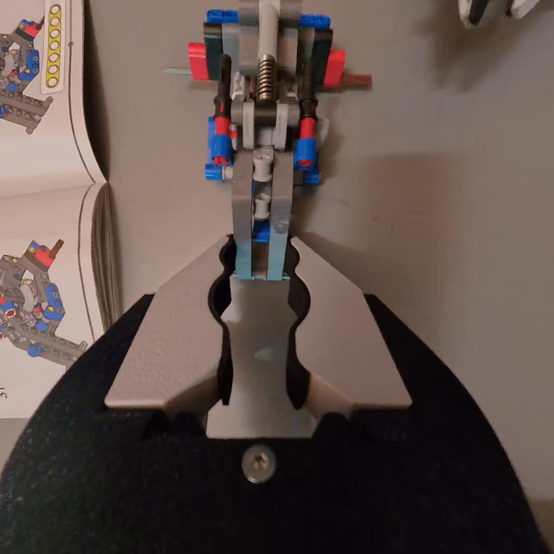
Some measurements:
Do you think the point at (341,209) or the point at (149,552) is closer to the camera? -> Closer: the point at (149,552)
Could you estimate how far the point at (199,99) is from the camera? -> Roughly 15.5cm.
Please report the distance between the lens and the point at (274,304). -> The depth is 15.7cm.
